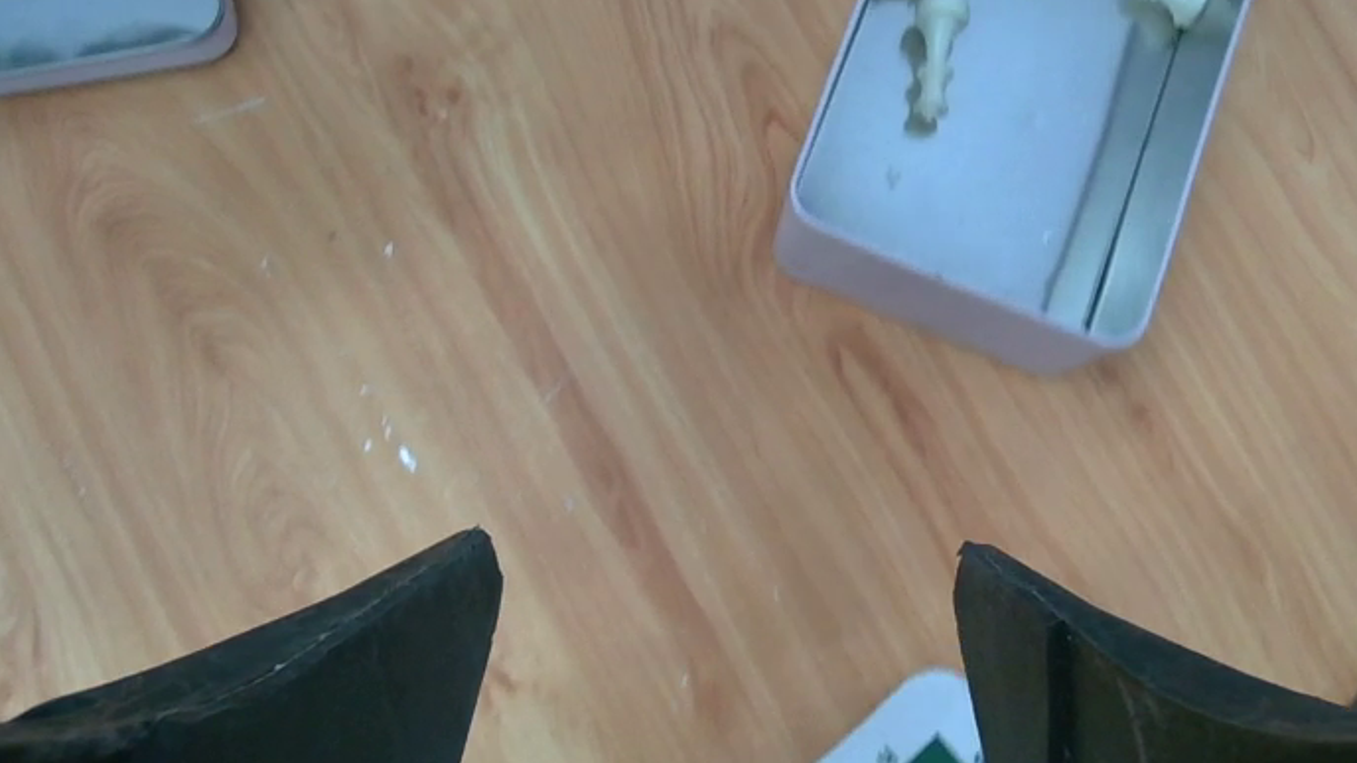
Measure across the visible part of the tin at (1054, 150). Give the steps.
Real size ≈ 12.6 cm
Edges: (829, 79), (1190, 194)
Size in pixels = √((1190 − 829)² + (194 − 79)²) = 379 px
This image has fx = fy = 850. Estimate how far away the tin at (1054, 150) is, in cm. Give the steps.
Distance from the camera = focal length × real size ÷ size in pixels = 850 × 12.6 ÷ 379 = 28.3 cm
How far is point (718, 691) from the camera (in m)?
0.28
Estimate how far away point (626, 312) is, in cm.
28.7
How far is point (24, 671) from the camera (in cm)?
25.8
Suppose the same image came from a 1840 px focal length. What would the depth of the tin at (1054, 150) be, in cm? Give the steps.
Distance from the camera = focal length × real size ÷ size in pixels = 1840 × 12.6 ÷ 379 = 61.2 cm
